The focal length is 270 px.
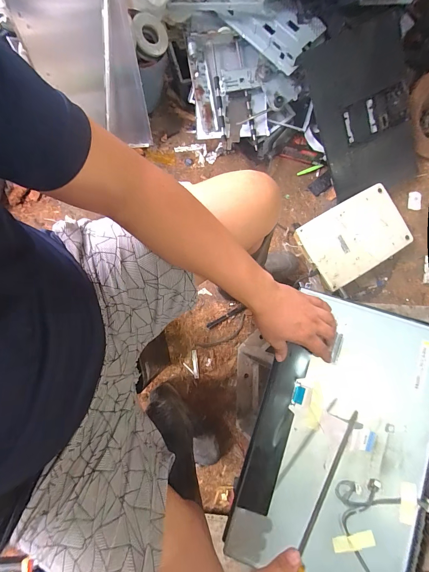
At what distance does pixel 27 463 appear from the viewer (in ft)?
0.896

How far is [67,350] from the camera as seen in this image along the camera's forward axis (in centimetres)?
28.1

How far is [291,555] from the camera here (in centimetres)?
32.7

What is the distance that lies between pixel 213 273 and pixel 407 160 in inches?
32.64

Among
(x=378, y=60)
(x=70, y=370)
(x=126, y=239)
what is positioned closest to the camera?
(x=70, y=370)

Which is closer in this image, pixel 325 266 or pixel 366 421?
pixel 366 421

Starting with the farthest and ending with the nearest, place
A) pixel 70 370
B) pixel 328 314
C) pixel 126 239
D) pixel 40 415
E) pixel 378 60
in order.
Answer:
pixel 378 60, pixel 328 314, pixel 126 239, pixel 70 370, pixel 40 415

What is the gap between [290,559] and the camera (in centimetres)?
32.4

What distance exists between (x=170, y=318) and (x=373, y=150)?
798mm

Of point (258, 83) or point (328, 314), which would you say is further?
point (258, 83)

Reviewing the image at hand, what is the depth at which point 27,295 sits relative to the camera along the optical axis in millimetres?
227

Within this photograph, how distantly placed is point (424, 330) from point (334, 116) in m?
0.664

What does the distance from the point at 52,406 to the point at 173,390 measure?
535 mm

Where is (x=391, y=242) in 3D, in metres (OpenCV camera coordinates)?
(0.526, -0.130, 0.809)

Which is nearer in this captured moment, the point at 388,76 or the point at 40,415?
the point at 40,415

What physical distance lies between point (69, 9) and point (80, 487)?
1219 millimetres

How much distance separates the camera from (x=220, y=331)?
0.820 metres

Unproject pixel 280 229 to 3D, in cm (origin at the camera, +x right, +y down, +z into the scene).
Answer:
(21.1, -18.1, 86.5)

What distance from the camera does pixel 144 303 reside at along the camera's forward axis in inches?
15.93

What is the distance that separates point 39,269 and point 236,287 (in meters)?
0.214

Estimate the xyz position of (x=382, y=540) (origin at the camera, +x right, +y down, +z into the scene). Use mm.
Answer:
(246, 373, 408)

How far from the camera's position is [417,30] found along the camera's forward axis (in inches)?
30.99

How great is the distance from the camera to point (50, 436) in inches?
10.92
